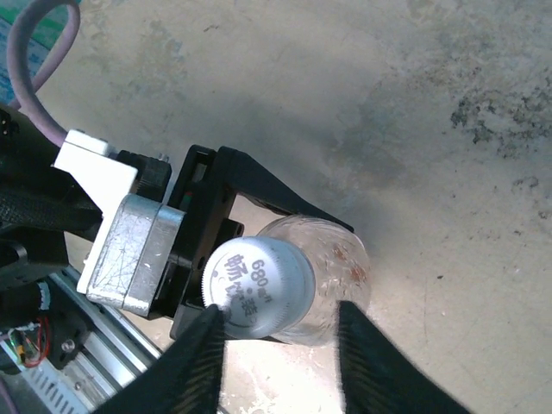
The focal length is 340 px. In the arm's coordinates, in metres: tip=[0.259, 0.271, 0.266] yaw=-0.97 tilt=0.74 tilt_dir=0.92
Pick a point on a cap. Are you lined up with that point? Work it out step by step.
Cap: pixel (257, 289)
Going straight down, the gripper lands at: (281, 319)
Offset right in the image ≈ -0.007 m
Offset up in the image ≈ 0.008 m
Image right, in the arm's axes = (cos(yaw), sin(yaw)) = (cos(-0.97), sin(-0.97)) = (0.565, -0.825)
Image up, in the arm's axes = (-sin(yaw), cos(yaw)) = (0.825, 0.565)
Move = offset right × image right + offset up × image up = -0.007 × (0.565, -0.825) + 0.008 × (0.825, 0.565) = (0.003, 0.010) m
New position = tip + move = (0.259, 0.271) + (0.003, 0.010) = (0.262, 0.281) m
Distance to move = √(0.003² + 0.010²) = 0.010 m
Lined up (within 0.02 m)? 0.010 < 0.02, so yes
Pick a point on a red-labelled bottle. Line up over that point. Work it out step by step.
Red-labelled bottle: pixel (336, 259)
Going straight down, the gripper lands at: (281, 319)
Offset right in the image ≈ 0.005 m
Offset up in the image ≈ 0.021 m
Image right, in the arm's axes = (cos(yaw), sin(yaw)) = (cos(-0.97), sin(-0.97)) = (0.565, -0.825)
Image up, in the arm's axes = (-sin(yaw), cos(yaw)) = (0.825, 0.565)
Move = offset right × image right + offset up × image up = 0.005 × (0.565, -0.825) + 0.021 × (0.825, 0.565) = (0.020, 0.008) m
New position = tip + move = (0.259, 0.271) + (0.020, 0.008) = (0.279, 0.279) m
Distance to move = √(0.020² + 0.008²) = 0.022 m
Lined up already (within 0.02 m)? 0.022 ≥ 0.02, so no
